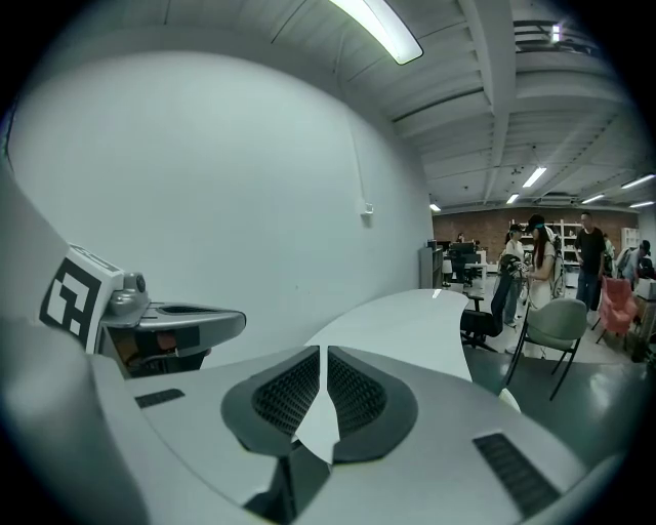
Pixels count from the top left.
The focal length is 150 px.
Find the distance between the surface at (242, 225) and the camera. A rough figure will do.
48 centimeters
How far apart are the surface at (179, 247) and the surface at (445, 298) in real space, point to point? A rough figure will do.
127 centimeters
Find the distance between the surface at (445, 298) and the camera. A rough figure will do.
81 centimeters
Tell me how far into the scene the surface at (437, 168) sits, measured from the camera. A rough figure will do.
238 centimeters
Q: distance between the surface at (347, 297) and the surface at (242, 225)? A rough figure will do.
62 centimeters
Quick one: the surface at (440, 234) nearer the lens than the surface at (347, 297)?
no
Distance between the surface at (437, 168) and the surface at (445, 221) please
A rough figure will do.
307 centimeters
Can you tell me which is farther away, the surface at (445, 221) or the surface at (179, 247)?
the surface at (445, 221)
